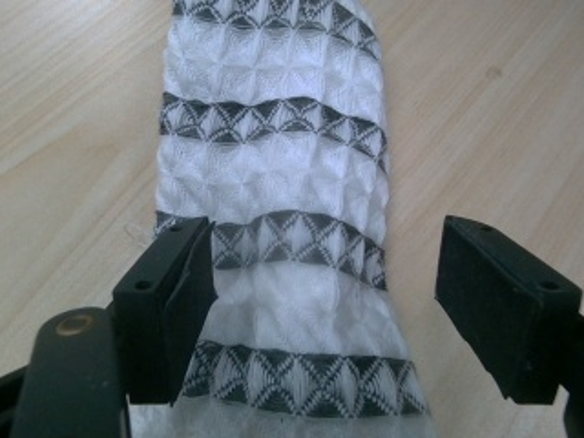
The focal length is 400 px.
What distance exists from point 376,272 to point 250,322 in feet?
0.138

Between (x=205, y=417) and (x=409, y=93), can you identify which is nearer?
(x=205, y=417)

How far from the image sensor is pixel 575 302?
0.207 ft

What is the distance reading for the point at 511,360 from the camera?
0.070 metres

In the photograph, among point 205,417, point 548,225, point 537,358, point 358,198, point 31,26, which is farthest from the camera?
point 31,26

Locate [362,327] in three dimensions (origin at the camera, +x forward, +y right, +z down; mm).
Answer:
(101, 18, 28)

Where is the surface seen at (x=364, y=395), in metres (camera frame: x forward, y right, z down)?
(0.088, 0.016, 0.039)

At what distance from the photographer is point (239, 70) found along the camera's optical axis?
118 millimetres

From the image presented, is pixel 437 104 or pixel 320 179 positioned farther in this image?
pixel 437 104

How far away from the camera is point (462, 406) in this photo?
116 mm

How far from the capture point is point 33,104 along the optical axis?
0.150 metres

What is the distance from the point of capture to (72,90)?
0.499ft

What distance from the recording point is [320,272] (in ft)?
0.327

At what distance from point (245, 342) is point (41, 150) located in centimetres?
10.8

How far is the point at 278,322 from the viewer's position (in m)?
0.094

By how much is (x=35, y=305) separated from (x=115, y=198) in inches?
1.67
